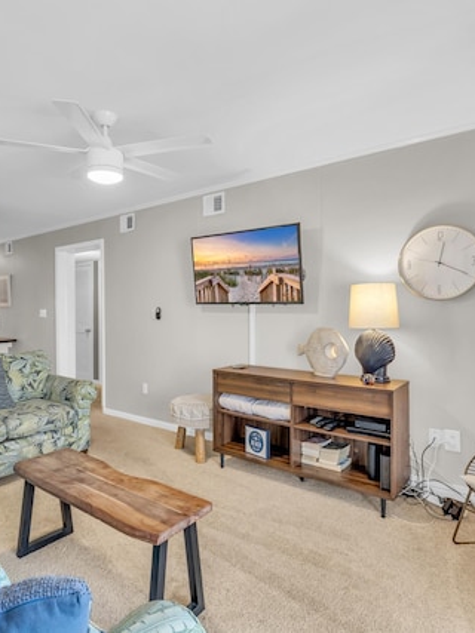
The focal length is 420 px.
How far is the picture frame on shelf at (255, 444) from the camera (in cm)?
312.3
